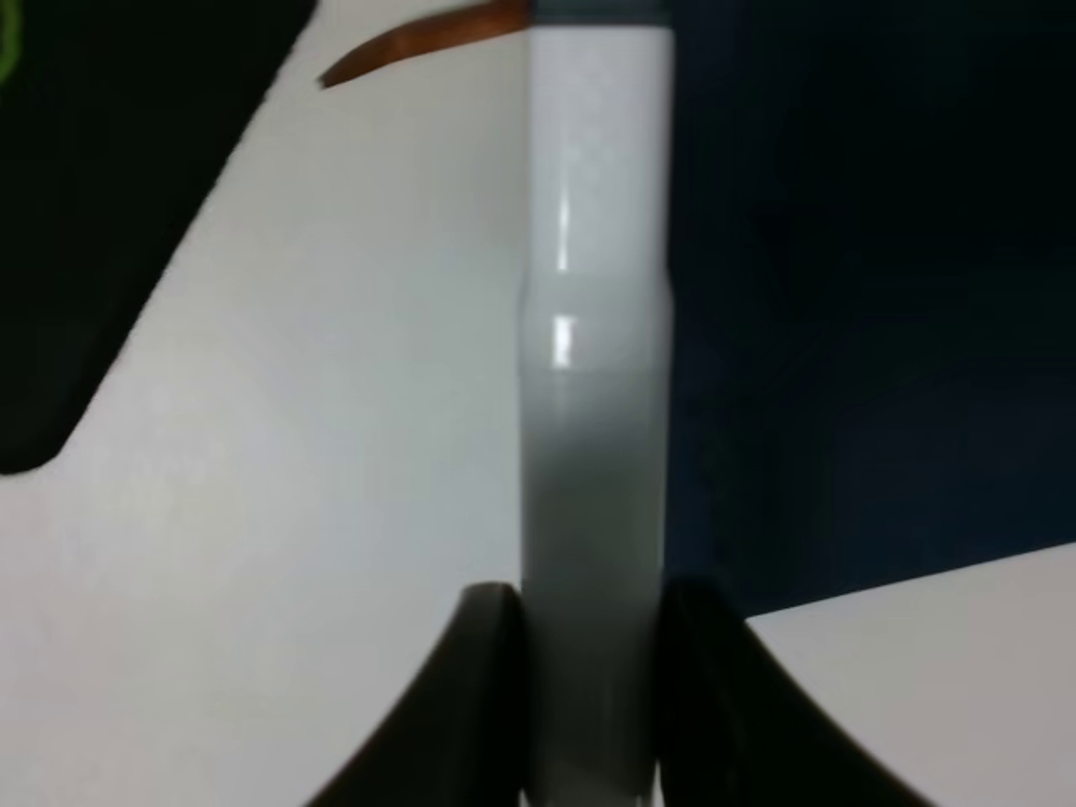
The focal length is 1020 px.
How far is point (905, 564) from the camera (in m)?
0.247
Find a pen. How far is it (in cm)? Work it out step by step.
Location: (592, 337)
Endpoints: (520, 402), (667, 403)
Size in pixels = sqrt((667 - 520)**2 + (403 - 402)**2) = 147 px
Actual size ~ 1.5 cm
Depth = focal length * actual size / size in pixels = 1020 * 1.5 / 147 = 10.4 cm
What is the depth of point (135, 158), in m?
0.219
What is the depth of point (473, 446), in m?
0.241
